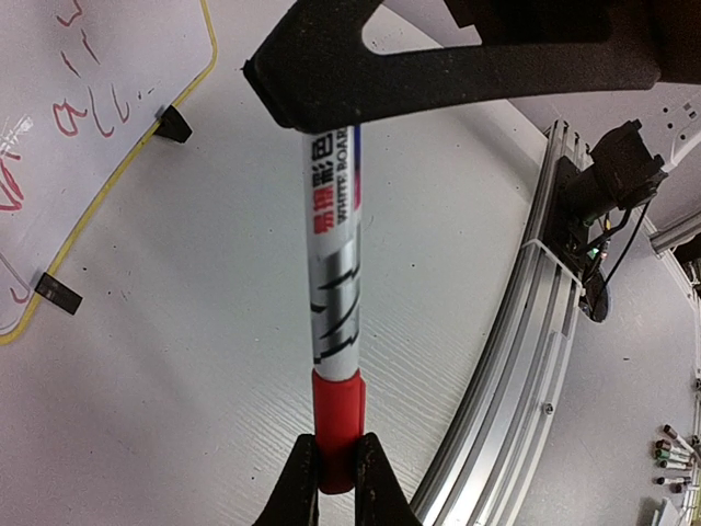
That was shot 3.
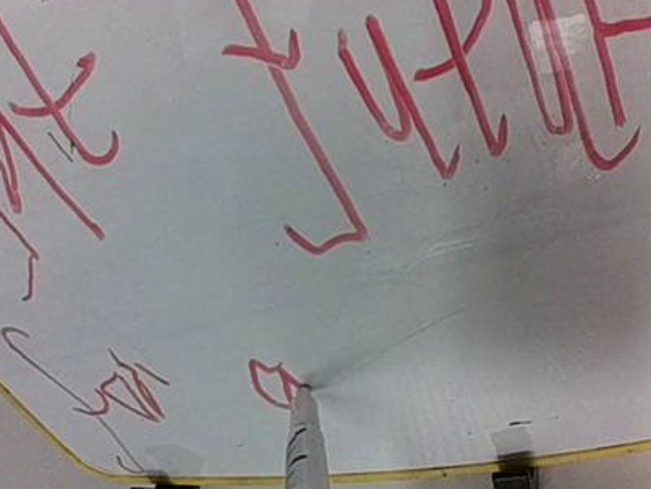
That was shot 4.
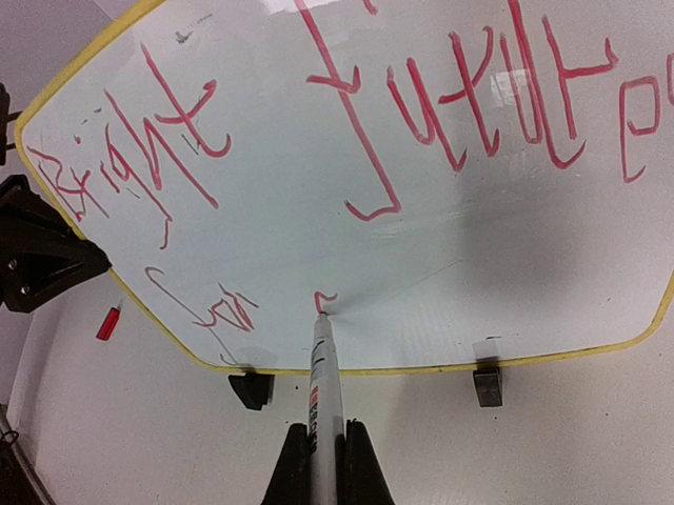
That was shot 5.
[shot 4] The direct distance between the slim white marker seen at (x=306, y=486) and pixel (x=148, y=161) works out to eighty-three millimetres.
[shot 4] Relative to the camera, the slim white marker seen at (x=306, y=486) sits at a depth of one hundred thirteen millimetres.
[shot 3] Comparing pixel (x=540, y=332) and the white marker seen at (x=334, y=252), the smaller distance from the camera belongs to the white marker seen at (x=334, y=252).
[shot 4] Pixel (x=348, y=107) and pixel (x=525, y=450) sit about one hundred thirty-six millimetres from each other.
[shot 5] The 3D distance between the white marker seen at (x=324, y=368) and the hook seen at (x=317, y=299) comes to forty-seven millimetres.
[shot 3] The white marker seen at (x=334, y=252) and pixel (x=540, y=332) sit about three hundred thirty-seven millimetres from each other.
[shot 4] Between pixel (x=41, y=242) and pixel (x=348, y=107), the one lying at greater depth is pixel (x=41, y=242).
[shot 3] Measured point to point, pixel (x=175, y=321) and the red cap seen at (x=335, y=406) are one hundred eighty-two millimetres apart.
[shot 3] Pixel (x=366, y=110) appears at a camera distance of fifty-two millimetres.
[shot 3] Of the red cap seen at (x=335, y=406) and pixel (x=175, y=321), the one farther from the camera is pixel (x=175, y=321).
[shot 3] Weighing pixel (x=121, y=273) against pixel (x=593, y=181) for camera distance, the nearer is pixel (x=121, y=273).
